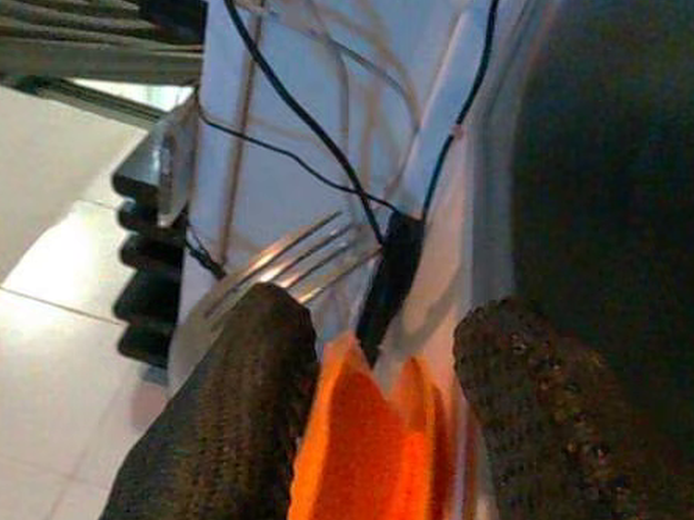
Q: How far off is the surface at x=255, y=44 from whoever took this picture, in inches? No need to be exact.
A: 20 inches.
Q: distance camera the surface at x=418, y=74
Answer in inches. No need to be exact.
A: 20 inches.
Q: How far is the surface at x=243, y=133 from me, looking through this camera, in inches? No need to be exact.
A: 22 inches.
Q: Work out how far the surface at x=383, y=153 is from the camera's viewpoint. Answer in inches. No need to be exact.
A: 22 inches.
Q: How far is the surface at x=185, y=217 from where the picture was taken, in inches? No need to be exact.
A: 25 inches.
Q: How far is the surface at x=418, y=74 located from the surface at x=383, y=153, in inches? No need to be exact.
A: 3 inches.
